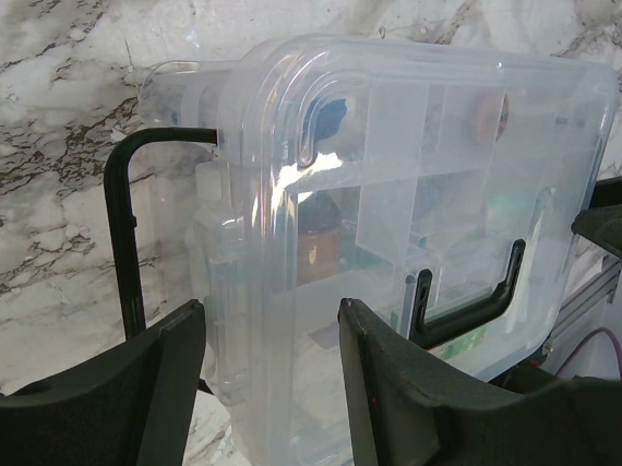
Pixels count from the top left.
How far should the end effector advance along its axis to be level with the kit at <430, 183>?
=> 3.4 cm
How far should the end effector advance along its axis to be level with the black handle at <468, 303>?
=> 2.8 cm
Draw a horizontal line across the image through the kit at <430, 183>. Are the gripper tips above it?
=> nope
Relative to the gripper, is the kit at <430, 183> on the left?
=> nope
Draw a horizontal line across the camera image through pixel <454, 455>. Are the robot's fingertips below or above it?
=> above
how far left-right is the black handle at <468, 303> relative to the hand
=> 9.0 cm right
